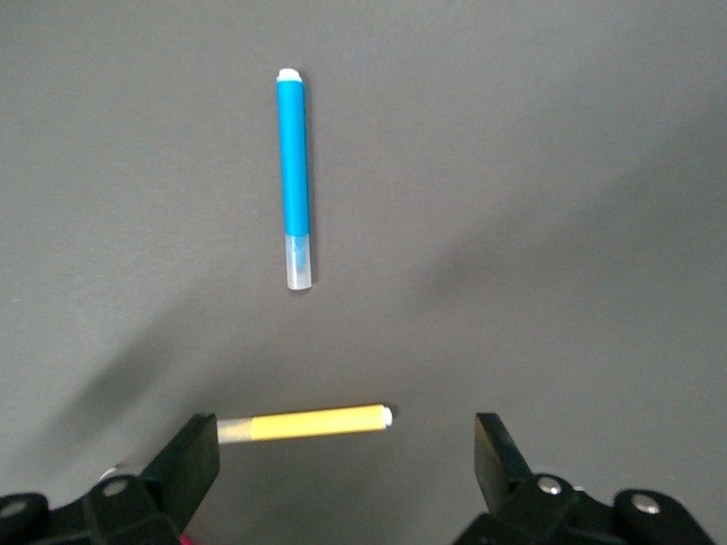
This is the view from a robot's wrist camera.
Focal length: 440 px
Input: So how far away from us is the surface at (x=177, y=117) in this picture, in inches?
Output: 10.8 in
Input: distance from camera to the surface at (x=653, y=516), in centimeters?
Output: 9.1 cm
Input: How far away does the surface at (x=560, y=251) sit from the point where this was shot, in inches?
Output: 11.3 in
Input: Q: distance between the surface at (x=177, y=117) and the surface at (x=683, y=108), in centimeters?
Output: 31.3 cm
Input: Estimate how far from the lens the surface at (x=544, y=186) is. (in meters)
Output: 0.279 m
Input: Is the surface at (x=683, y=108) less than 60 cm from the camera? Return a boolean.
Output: True
